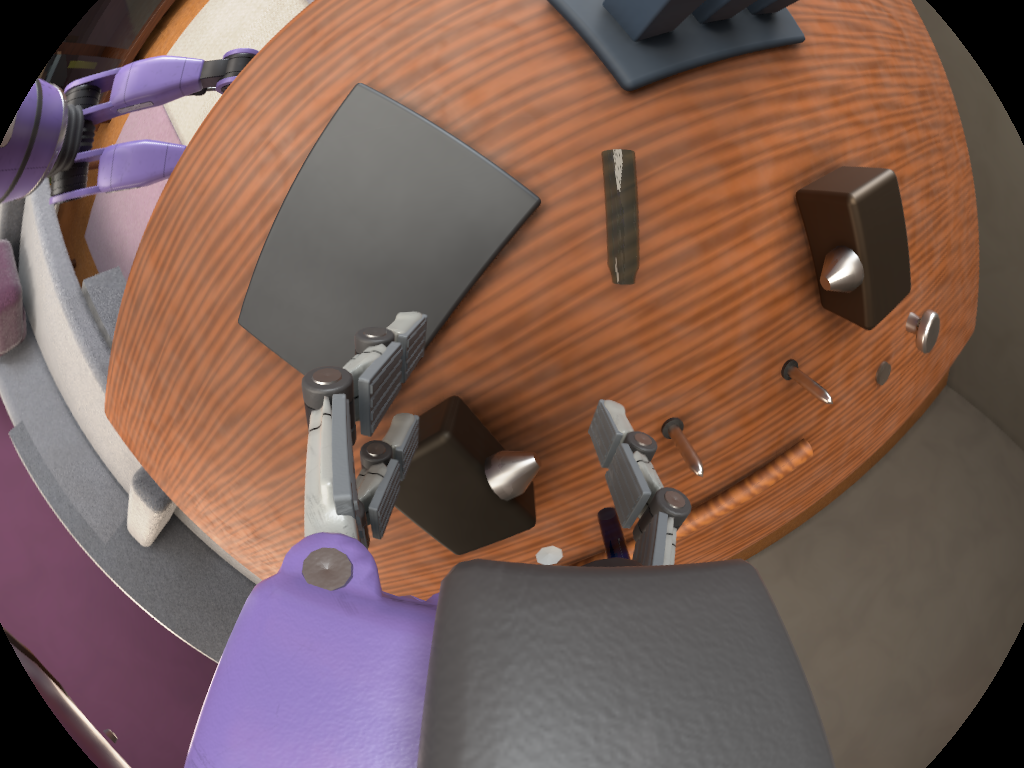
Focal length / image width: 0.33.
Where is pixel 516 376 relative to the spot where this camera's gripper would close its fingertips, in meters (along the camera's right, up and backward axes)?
(0.005, 0.022, -0.111)

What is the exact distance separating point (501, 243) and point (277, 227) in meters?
0.170

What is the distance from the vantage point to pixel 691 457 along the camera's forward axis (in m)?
0.241

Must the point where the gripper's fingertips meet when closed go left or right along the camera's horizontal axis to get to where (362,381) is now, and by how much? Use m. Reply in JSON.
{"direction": "left", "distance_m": 0.040}

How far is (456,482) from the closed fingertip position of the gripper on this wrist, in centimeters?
10.7

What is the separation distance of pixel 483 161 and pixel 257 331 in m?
0.225

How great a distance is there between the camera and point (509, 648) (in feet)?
0.056

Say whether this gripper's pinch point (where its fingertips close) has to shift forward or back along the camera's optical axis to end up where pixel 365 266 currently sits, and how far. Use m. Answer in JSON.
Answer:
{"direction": "forward", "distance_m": 0.058}

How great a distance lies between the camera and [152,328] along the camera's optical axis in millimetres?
233

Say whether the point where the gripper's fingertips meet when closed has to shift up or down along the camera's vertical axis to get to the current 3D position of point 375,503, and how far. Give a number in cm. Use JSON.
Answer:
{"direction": "down", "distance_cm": 2.9}

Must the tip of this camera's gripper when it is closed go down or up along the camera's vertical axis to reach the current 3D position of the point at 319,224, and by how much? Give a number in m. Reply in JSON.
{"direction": "up", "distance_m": 0.128}

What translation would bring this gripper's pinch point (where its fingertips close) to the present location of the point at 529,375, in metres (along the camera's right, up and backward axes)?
(0.015, 0.022, -0.110)

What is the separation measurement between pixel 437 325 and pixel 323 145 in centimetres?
15.8

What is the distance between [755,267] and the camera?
0.713 feet

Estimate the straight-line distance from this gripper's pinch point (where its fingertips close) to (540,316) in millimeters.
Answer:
111

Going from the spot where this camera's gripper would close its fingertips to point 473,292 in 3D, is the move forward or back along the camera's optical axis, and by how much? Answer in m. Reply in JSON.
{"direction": "forward", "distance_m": 0.080}

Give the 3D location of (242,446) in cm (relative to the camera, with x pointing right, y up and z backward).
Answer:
(-31.4, -7.3, -30.5)

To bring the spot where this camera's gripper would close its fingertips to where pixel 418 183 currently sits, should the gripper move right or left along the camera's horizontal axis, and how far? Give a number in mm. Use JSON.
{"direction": "left", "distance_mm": 58}

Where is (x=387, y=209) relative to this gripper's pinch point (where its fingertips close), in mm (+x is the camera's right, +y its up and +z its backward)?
(-80, 130, -40)

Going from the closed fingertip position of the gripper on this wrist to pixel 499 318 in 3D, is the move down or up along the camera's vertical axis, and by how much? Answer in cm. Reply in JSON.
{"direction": "up", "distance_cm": 6.3}
